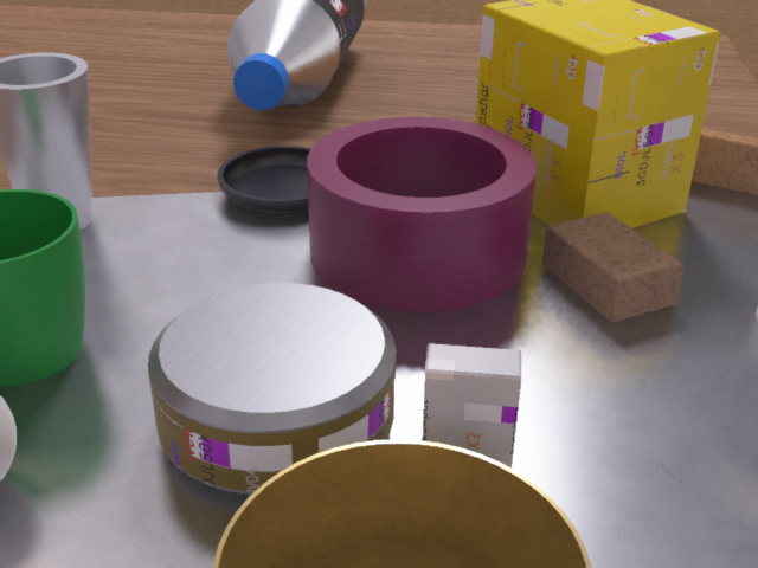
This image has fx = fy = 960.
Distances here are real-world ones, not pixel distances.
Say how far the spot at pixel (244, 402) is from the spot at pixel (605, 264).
About 7.0 inches.
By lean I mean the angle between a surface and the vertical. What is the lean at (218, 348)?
About 90 deg.
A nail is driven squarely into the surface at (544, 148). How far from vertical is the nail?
About 90 deg.
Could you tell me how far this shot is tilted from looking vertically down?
About 58 deg.
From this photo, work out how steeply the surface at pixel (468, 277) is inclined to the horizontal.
About 90 deg.
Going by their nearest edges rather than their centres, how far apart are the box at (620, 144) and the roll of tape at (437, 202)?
About 0.8 inches.
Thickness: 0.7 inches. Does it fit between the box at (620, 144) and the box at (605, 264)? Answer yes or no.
No.
